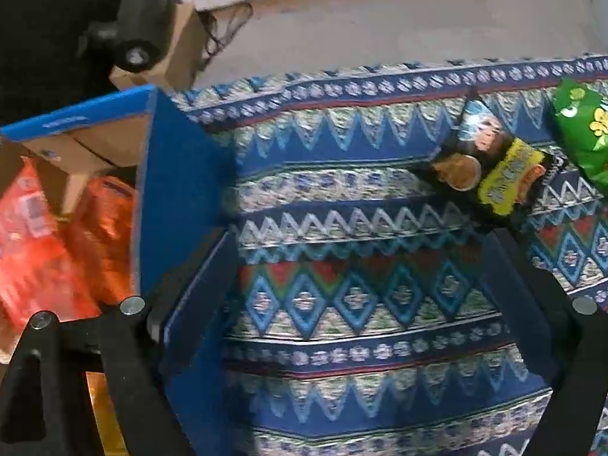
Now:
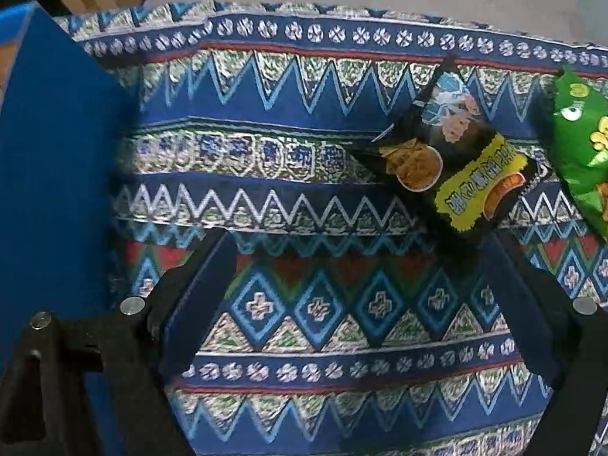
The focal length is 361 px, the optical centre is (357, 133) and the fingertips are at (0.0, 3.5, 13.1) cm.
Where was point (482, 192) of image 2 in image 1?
[513, 184]
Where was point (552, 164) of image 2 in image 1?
[568, 156]
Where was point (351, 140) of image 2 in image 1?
[410, 163]
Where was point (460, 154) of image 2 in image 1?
[492, 158]
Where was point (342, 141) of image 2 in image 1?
[403, 166]
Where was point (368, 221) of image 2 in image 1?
[431, 222]
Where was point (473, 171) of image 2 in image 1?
[503, 169]
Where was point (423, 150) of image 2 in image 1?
[464, 159]
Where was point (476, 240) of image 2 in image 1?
[516, 225]
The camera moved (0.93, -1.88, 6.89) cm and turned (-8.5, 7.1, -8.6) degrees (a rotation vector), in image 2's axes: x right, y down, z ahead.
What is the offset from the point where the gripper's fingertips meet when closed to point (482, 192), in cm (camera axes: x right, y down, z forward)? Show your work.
Same point in image 1: (513, 184)
Lens distortion: too large to triangulate
Depth: about 18.9 cm
Right of the camera: about 6.9 cm
Down from the camera: about 3.3 cm
From the fingertips = (right, down, depth) - fingertips = (6.9, 3.3, 18.9) - (0.0, 3.5, 13.1) = (6.9, -0.2, 5.8) cm
Would the fingertips close on that exact spot? no
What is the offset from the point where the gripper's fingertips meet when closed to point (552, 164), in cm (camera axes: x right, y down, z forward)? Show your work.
Same point in image 1: (568, 156)
Lens distortion: too large to triangulate
Depth: about 23.0 cm
Right of the camera: about 13.9 cm
Down from the camera: about 2.2 cm
From the fingertips = (right, down, depth) - fingertips = (13.9, 2.2, 23.0) - (0.0, 3.5, 13.1) = (13.9, -1.3, 9.9) cm
Would the fingertips close on that exact spot? no
